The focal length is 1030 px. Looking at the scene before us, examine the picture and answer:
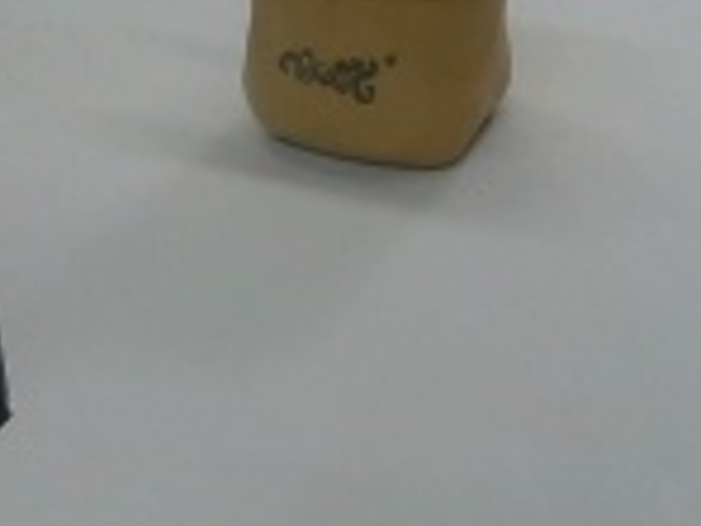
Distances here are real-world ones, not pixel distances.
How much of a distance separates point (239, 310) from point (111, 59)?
0.549 ft

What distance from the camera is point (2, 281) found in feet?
0.956

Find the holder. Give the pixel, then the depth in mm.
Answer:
(376, 11), 288 mm

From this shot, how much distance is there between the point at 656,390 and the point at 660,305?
0.031 metres

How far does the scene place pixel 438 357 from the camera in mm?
250

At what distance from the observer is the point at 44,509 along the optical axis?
0.225 m

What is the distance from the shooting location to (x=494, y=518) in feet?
0.684

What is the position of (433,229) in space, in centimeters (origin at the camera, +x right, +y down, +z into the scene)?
(2.4, -1.0, 29.2)

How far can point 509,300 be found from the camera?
26.5 centimetres

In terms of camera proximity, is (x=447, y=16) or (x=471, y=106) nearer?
(x=447, y=16)

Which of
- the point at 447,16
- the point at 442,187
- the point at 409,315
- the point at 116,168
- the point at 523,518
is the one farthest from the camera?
the point at 116,168

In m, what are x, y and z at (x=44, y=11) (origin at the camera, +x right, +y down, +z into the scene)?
(-0.128, -0.106, 0.443)

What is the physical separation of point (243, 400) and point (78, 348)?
0.049 m

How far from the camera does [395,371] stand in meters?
0.247

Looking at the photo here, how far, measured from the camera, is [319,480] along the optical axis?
0.730ft

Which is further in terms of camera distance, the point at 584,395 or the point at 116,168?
the point at 116,168

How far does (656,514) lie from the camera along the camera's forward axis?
20.4 centimetres

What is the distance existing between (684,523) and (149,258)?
162 millimetres
